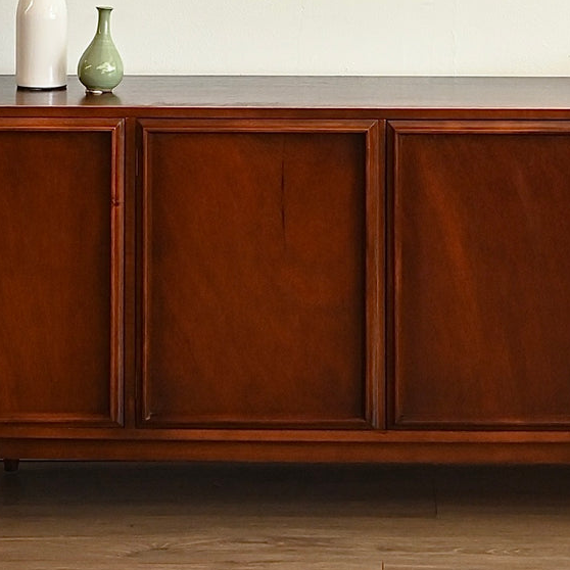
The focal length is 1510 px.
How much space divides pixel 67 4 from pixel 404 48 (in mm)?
701

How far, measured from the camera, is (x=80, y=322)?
8.96 feet

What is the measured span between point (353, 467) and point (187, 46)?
37.2 inches

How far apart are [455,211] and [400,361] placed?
285 millimetres

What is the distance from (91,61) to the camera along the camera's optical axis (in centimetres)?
280

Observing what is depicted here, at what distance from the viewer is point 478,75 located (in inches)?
123

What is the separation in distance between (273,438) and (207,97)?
635 millimetres

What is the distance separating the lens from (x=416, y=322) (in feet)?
8.85

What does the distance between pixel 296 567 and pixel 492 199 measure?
73 centimetres

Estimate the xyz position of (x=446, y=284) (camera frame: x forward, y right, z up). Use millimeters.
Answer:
(2679, 288, 1)

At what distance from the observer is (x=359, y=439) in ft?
8.98

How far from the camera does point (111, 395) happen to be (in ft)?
8.97

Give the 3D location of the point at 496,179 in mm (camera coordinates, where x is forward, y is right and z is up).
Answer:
(2642, 373, 186)

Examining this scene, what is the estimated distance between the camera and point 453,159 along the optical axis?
8.67 ft

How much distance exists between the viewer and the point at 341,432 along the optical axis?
8.96ft

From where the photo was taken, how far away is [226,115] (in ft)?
8.71

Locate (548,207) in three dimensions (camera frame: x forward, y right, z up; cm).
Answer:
(265, 46, 14)

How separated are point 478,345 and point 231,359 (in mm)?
444
